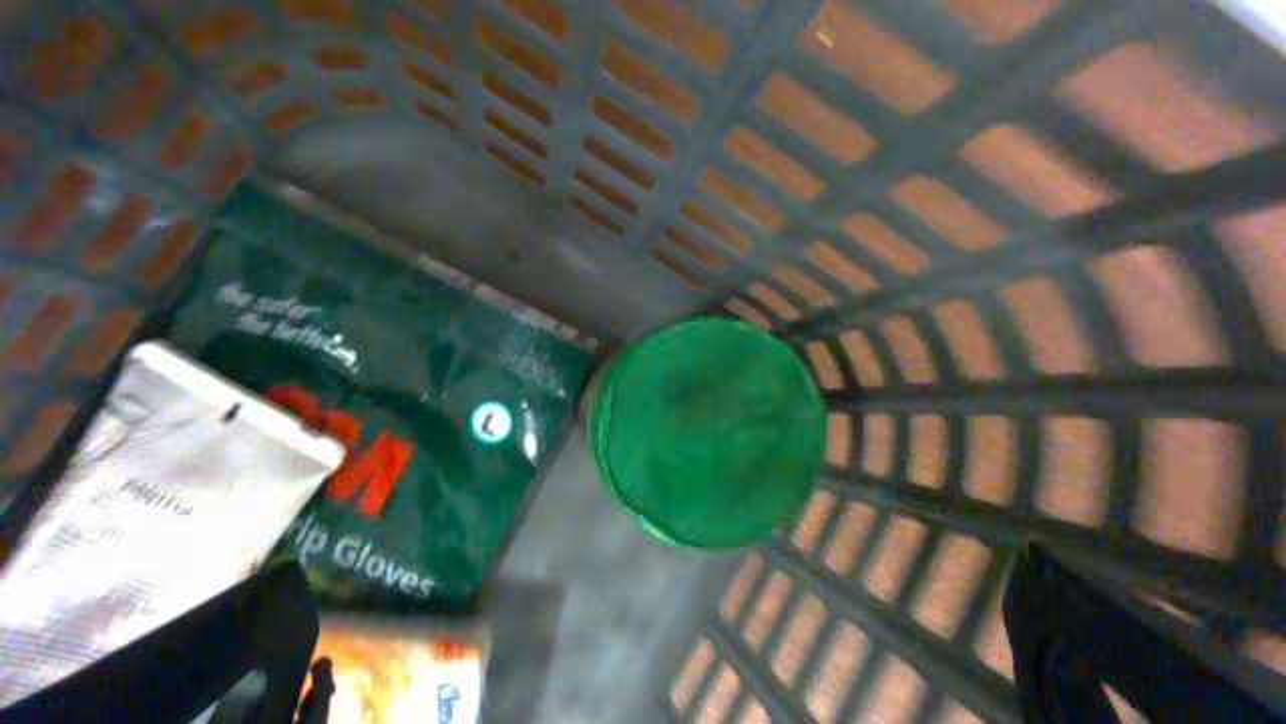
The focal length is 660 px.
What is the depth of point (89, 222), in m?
0.179
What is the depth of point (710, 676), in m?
0.234
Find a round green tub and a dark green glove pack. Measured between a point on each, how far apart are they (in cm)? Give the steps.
Round green tub: at (704, 435), depth ~ 18.9 cm
Dark green glove pack: at (384, 421), depth ~ 23.2 cm
Gap across the image ~ 11.0 cm
Depth gap = 23.2 - 18.9 = 4.3 cm
Distance = sqrt(gap across the image**2 + depth gap**2) = sqrt(11.0**2 + 4.3**2) = 11.8 cm
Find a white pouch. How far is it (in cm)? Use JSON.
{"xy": [169, 501], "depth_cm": 20.5}
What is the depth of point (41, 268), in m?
0.174
